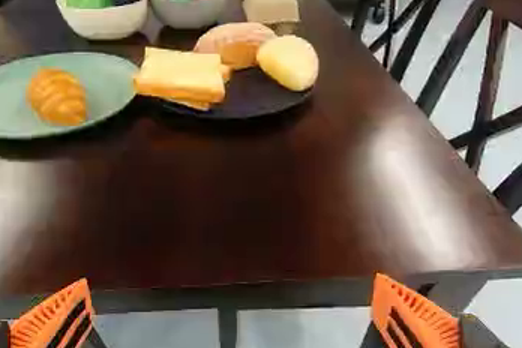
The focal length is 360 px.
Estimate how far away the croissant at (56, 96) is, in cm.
47.4
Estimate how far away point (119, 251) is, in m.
0.315
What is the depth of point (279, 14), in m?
0.659
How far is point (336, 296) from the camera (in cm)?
30.6
